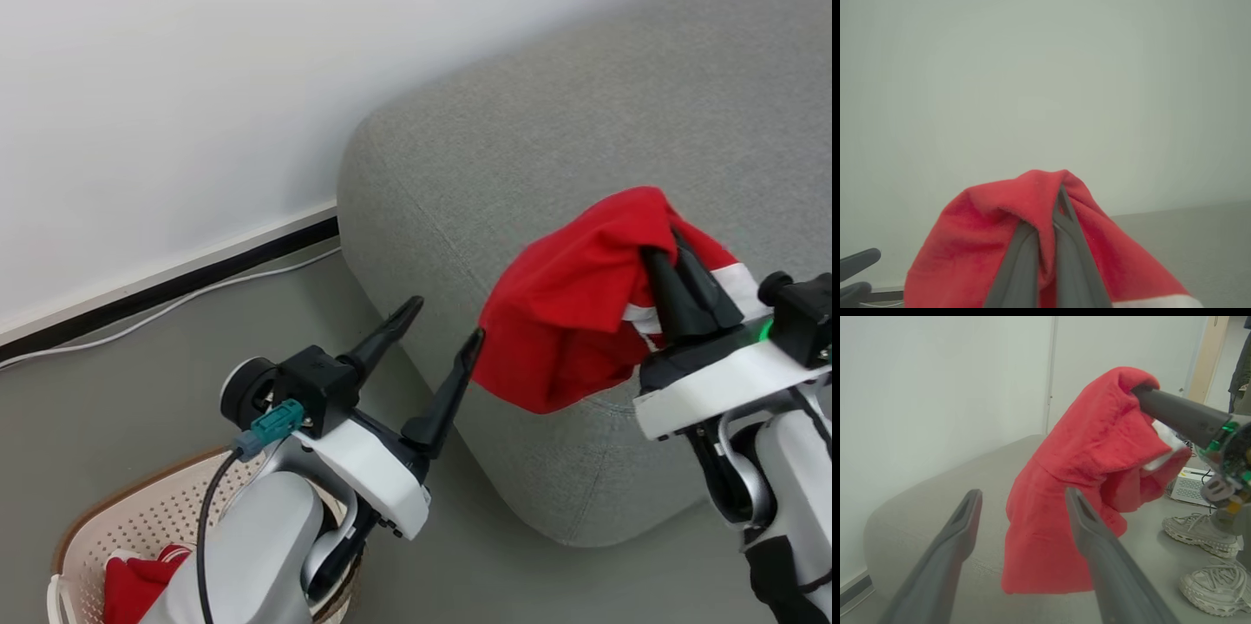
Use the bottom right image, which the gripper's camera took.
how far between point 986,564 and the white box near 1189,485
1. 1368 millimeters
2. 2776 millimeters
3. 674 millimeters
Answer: 1
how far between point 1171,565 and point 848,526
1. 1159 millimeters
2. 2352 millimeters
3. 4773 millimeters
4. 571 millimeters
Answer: 1
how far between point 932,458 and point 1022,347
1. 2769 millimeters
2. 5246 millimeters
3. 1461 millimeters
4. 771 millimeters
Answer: 4
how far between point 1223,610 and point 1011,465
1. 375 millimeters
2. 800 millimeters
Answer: 2
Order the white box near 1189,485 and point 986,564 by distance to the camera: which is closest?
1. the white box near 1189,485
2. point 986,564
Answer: 2
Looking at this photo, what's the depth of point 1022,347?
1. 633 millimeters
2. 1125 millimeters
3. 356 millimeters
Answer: 2
